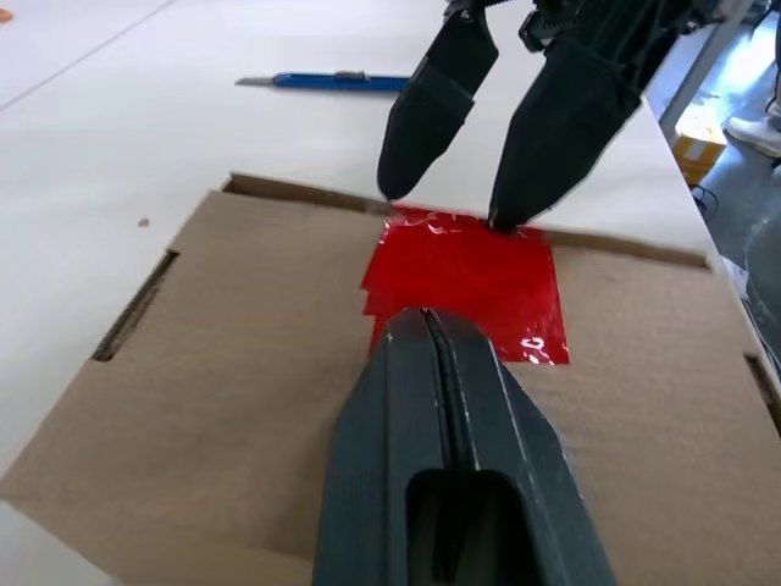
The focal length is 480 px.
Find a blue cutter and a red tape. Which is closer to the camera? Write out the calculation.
Blue cutter: pixel (325, 83), depth ~ 33.1 cm
Red tape: pixel (471, 278), depth ~ 12.2 cm
Depths: 12.2 < 33.1
Closer to the camera: red tape
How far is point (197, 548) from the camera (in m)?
0.076
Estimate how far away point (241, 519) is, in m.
0.079
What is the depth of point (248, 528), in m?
0.078
